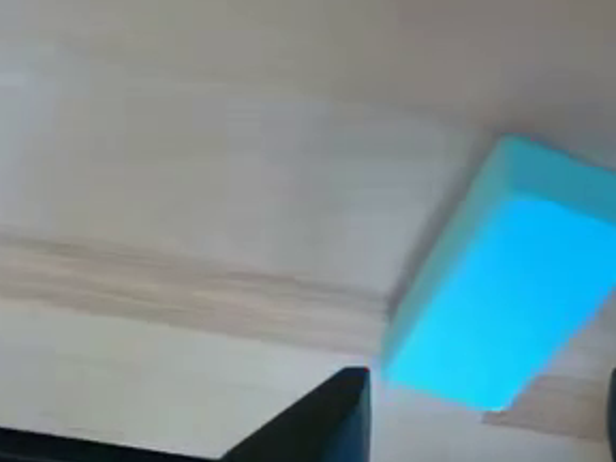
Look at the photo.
Where along the depth axis is point (x=9, y=65), counting from the camera?
[a] 13.5 cm [b] 7.6 cm [c] 4.3 cm
Answer: a
What's the camera depth reading for point (x=608, y=159)?
[a] 42.4 cm [b] 27.8 cm [c] 11.9 cm [d] 18.2 cm
Answer: c
In the actual world, point (x=328, y=437) is how far from point (x=608, y=159)?
[a] 7.7 cm [b] 11.1 cm
Answer: a
Distance, point (x=9, y=65) to point (x=262, y=219)?
[a] 5.2 cm [b] 2.8 cm [c] 9.8 cm
Answer: a
Measure point (x=531, y=234) to point (x=381, y=189), straight line.
[a] 0.7 cm [b] 3.3 cm [c] 0.3 cm [d] 1.6 cm
Answer: b
Camera distance of point (x=381, y=189)?
[a] 13.5 cm [b] 7.3 cm
Answer: a
